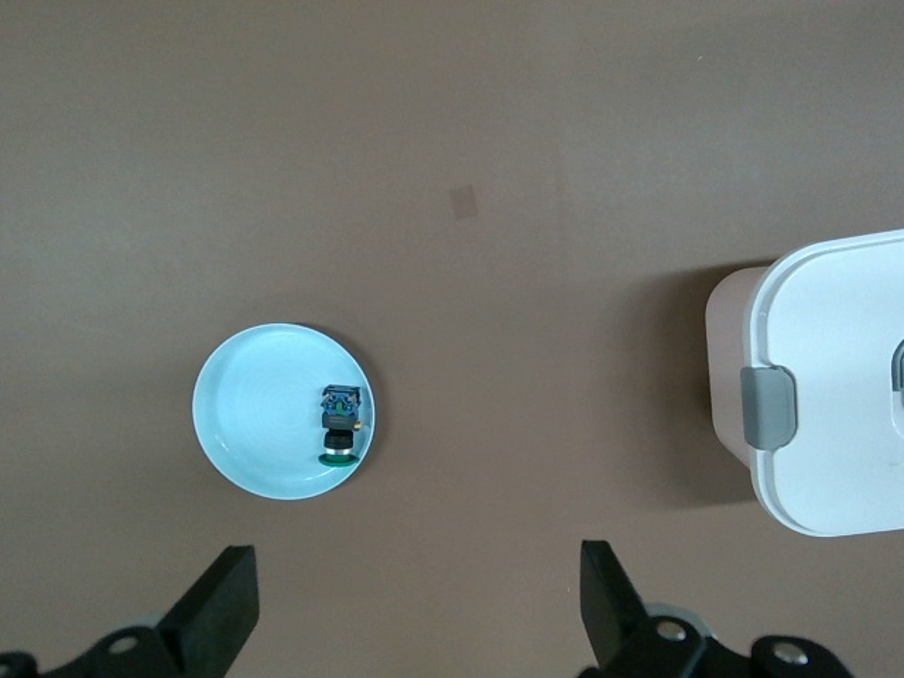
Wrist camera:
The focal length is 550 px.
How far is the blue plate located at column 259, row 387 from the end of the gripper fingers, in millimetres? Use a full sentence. The blue plate sits 441 mm from the gripper's fingertips.
